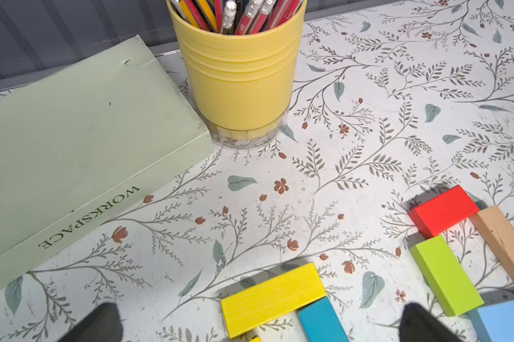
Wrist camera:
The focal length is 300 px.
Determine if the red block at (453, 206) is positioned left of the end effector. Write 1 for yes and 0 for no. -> 0
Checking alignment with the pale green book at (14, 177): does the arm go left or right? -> left
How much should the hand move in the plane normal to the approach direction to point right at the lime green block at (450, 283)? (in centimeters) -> 17.1 centimeters right and 13.0 centimeters down
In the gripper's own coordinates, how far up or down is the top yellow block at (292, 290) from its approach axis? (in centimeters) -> 13.3 centimeters down
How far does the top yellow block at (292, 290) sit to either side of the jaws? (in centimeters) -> 3.0 centimeters right
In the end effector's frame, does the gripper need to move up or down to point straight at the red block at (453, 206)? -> down
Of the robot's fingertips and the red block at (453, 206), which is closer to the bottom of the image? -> the robot's fingertips
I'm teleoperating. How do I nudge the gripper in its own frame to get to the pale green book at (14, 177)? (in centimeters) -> 23.4 centimeters left, 6.3 centimeters down and 17.9 centimeters forward
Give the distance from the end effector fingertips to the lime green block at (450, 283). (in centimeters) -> 24.7 centimeters
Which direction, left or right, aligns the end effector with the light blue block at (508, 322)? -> right
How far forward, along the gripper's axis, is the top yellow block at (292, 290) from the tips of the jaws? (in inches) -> 4.6 inches
